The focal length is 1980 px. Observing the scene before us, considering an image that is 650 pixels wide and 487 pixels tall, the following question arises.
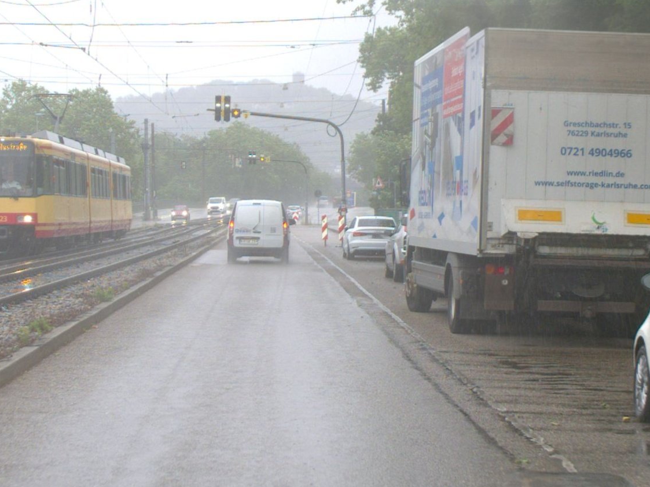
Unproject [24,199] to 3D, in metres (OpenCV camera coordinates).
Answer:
(-8.70, -1.28, 57.20)

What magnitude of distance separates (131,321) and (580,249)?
6482mm

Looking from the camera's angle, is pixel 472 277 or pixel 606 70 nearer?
pixel 606 70

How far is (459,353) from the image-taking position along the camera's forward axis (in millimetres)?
22437

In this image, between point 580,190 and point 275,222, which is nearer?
point 580,190

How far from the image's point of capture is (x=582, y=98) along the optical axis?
2230 cm

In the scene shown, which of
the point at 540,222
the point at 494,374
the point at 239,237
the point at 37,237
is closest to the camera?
the point at 494,374

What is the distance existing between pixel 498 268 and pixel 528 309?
591mm

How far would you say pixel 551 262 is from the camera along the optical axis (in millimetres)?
22352

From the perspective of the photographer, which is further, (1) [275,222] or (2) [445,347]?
(1) [275,222]

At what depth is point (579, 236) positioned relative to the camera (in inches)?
874

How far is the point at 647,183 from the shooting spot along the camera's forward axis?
2239 cm

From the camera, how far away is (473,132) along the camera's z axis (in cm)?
2449

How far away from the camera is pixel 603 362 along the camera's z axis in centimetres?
2221

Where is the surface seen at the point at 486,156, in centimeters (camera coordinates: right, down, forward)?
(187, -100, 2307)

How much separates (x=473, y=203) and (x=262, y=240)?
31.1 metres

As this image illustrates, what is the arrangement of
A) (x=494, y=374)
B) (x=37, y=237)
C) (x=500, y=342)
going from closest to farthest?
(x=494, y=374)
(x=500, y=342)
(x=37, y=237)

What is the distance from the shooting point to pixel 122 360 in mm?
19576

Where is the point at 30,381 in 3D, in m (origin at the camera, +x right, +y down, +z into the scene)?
(-2.55, 1.19, 17.13)

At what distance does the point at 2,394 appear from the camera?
1547cm

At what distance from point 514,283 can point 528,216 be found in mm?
847

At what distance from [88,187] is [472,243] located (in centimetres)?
4048

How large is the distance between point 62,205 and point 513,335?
112 feet
